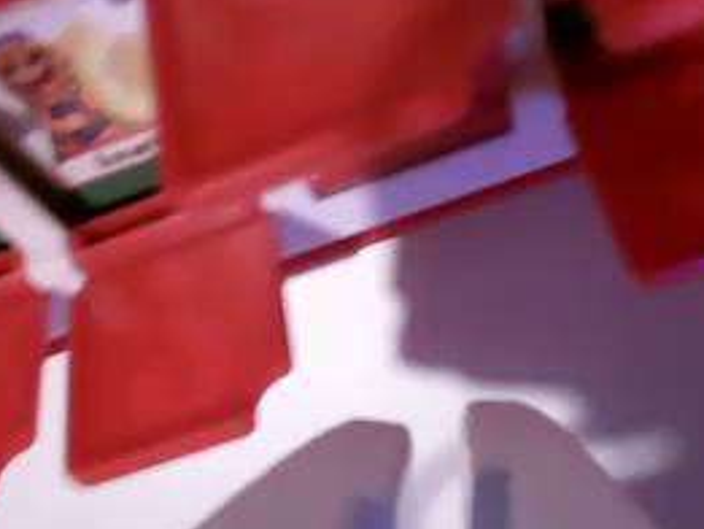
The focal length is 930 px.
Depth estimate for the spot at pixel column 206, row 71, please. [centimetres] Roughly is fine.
7 centimetres

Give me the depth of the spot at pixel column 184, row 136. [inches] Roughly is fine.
3 inches

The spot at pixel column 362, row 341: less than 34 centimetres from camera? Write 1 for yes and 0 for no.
1

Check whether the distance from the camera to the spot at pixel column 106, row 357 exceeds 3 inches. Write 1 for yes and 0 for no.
1

